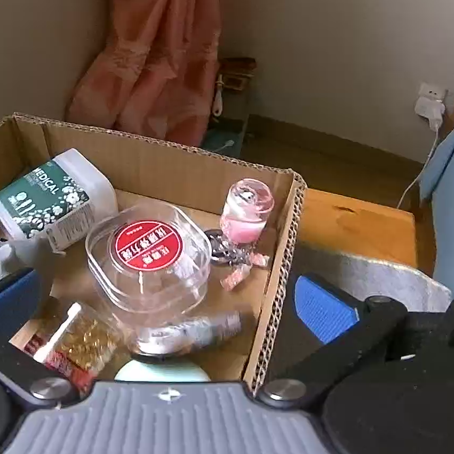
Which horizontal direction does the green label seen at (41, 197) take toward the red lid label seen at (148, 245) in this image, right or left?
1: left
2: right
2
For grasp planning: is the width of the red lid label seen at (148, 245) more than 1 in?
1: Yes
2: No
1
